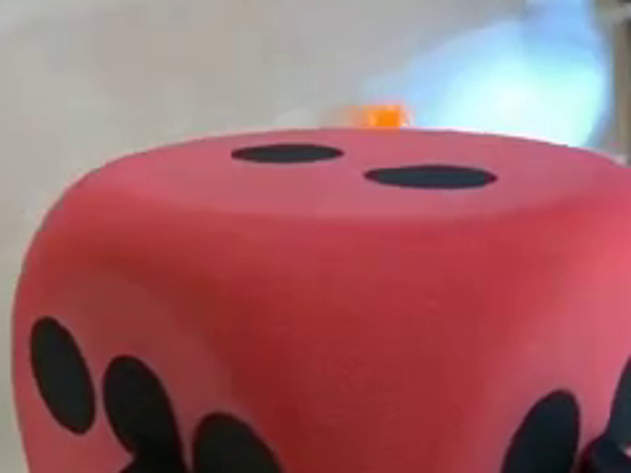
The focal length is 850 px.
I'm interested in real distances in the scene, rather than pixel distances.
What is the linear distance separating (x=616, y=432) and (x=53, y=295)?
0.07m

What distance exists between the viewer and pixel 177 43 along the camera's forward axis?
30.7 cm

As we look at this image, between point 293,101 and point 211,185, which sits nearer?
point 211,185

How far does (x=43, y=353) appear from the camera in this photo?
0.379 feet

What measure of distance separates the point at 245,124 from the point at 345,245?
0.26 metres

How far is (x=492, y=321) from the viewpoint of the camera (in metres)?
0.09

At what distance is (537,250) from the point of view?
92mm

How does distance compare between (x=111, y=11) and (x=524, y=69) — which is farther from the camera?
(x=524, y=69)

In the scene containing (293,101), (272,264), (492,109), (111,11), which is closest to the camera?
(272,264)

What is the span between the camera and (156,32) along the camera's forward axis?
0.977 feet

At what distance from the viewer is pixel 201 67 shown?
0.32 meters

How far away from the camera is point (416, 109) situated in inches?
18.37

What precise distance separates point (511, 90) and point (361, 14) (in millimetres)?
177

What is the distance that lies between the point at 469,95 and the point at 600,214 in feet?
1.40

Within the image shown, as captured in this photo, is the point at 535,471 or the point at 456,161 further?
the point at 456,161

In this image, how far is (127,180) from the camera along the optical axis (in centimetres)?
11.3

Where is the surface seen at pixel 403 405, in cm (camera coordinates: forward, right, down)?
(8.4, 0.9, 1.7)

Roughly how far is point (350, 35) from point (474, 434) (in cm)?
34.2

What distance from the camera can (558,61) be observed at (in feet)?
2.02

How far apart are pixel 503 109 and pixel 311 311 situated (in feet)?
1.60

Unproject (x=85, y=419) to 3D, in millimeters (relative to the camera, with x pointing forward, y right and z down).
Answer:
(110, -31, 24)

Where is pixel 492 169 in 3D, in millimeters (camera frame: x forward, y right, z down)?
(118, 24, -9)

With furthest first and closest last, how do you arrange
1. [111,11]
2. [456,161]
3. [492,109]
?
1. [492,109]
2. [111,11]
3. [456,161]
